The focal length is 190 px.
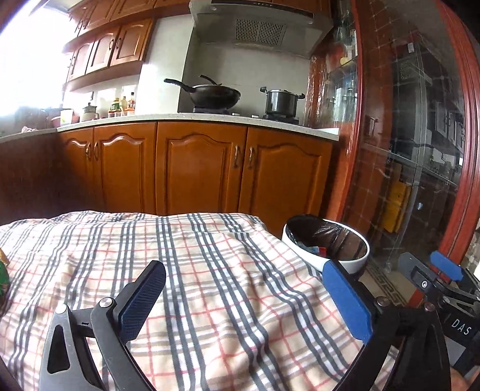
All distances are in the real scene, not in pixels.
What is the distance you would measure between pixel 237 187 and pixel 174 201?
35.7cm

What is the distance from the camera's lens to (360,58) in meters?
0.695

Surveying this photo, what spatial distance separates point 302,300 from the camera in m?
0.228

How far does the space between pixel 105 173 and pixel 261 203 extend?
95.1 cm

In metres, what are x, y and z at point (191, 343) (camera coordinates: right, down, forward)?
(-0.051, 0.152, 0.154)

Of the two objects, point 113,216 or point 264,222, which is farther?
point 264,222

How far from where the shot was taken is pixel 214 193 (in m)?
1.014

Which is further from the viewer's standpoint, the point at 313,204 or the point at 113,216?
the point at 313,204

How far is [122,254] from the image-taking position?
28.2 cm

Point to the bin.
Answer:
[324, 257]

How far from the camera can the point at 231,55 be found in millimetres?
1287

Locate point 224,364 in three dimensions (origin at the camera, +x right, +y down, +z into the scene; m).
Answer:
(-0.015, 0.152, 0.125)

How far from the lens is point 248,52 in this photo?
4.219 feet

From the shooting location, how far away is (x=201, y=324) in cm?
18.1

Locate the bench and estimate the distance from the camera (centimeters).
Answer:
[178,119], 89.1 centimeters

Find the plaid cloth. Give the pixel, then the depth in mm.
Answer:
[210, 273], 277 mm

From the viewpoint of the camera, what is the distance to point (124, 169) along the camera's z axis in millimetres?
974

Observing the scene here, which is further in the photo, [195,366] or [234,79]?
[234,79]

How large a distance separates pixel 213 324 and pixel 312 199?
94.7cm

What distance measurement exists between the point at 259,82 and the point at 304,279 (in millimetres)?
1497
